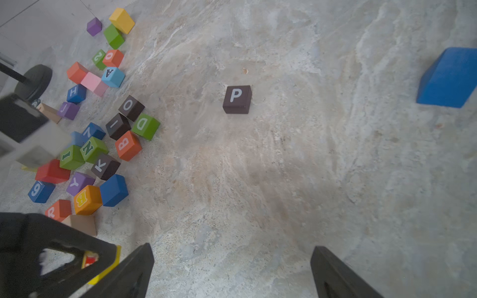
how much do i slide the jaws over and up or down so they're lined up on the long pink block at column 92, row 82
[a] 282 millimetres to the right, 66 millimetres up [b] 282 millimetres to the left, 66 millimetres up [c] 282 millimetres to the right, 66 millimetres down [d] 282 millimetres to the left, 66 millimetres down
b
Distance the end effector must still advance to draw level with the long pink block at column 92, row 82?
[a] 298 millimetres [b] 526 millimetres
a
